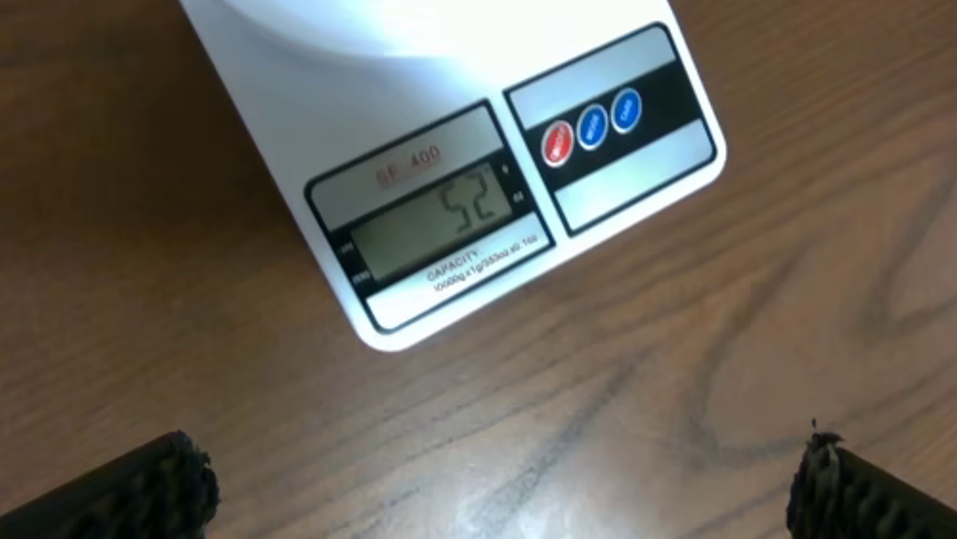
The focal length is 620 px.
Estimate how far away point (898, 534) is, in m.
0.075
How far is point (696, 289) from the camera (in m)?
0.245
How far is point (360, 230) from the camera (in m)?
0.199
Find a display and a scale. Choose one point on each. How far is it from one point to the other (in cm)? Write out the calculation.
Display: at (440, 218), depth ≈ 20.6 cm
Scale: at (478, 115), depth ≈ 20.7 cm
Gap in the image plane ≈ 3.7 cm
Depth gap = 20.7 - 20.6 = 0.1 cm
Straight-line distance = sqrt(gap in the image plane^2 + depth gap^2) = sqrt(3.7^2 + 0.1^2) = 3.7 cm
